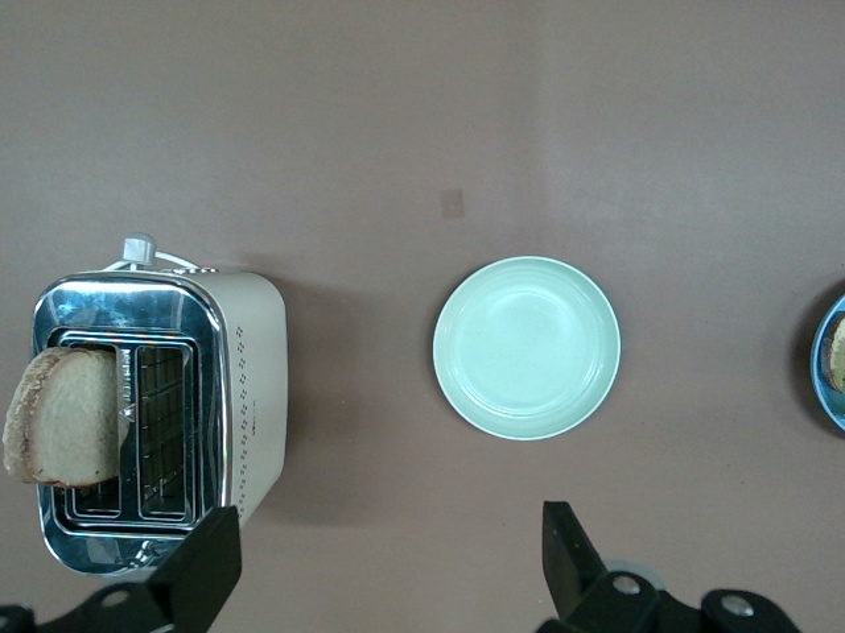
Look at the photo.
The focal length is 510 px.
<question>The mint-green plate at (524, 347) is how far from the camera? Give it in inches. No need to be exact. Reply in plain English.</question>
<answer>Relative to the camera, the mint-green plate at (524, 347) sits at a depth of 22 in.</answer>
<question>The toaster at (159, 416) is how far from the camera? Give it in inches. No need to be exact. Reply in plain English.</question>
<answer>Relative to the camera, the toaster at (159, 416) sits at a depth of 16 in.</answer>
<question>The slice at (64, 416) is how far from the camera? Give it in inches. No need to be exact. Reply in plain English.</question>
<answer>Relative to the camera, the slice at (64, 416) sits at a depth of 14 in.</answer>
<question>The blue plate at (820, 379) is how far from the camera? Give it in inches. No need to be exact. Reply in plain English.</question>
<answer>Relative to the camera, the blue plate at (820, 379) sits at a depth of 22 in.</answer>
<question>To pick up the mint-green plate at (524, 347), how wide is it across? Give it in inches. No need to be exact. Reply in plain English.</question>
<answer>The breadth of the mint-green plate at (524, 347) is about 8 in.</answer>
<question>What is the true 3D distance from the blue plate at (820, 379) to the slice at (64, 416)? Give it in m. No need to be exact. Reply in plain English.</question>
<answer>Measured in 3D, the distance from the blue plate at (820, 379) to the slice at (64, 416) is 0.71 m.</answer>
